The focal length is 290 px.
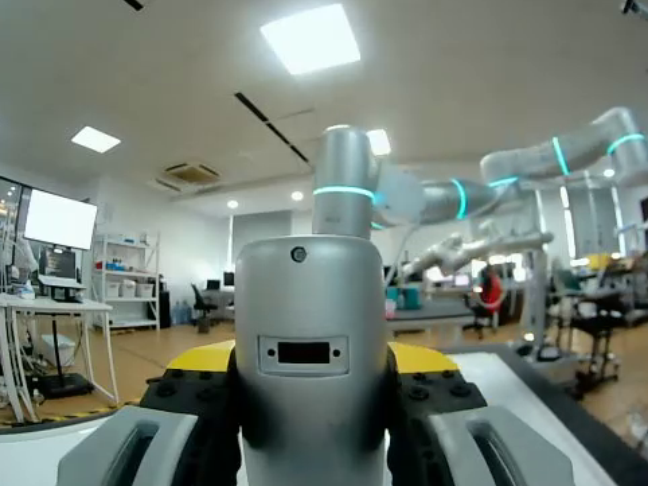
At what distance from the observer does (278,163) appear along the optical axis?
3.97 meters

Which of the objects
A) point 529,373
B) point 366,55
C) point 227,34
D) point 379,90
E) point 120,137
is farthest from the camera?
point 120,137

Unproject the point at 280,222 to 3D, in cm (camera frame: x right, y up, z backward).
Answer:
(-91.4, 41.8, -591.6)

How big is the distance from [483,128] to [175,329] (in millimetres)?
5710

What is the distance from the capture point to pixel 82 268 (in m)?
3.54

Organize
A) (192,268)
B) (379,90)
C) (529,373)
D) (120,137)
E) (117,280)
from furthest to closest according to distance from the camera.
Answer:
1. (192,268)
2. (117,280)
3. (120,137)
4. (379,90)
5. (529,373)

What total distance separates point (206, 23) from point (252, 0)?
0.39m

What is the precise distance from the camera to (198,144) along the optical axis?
320.2cm

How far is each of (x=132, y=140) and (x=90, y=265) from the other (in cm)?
226.7

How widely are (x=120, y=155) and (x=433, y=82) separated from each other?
4078 mm

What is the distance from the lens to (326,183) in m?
0.44

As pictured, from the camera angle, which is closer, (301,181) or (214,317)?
(301,181)

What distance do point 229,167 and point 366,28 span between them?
9.733ft

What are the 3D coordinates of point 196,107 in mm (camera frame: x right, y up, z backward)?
(-1285, 1353, -2433)

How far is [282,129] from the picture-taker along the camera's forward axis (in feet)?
10.00

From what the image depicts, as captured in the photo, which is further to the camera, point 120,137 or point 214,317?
point 214,317

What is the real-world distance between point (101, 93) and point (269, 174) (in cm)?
284.3

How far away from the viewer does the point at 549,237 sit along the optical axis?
1599 millimetres

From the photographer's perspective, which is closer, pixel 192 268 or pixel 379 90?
pixel 379 90

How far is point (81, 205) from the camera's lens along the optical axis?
157.2 cm

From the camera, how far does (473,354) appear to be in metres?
0.64

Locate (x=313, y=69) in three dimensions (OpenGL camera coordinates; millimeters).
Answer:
(-76, 1378, -1970)

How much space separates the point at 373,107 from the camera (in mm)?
2637
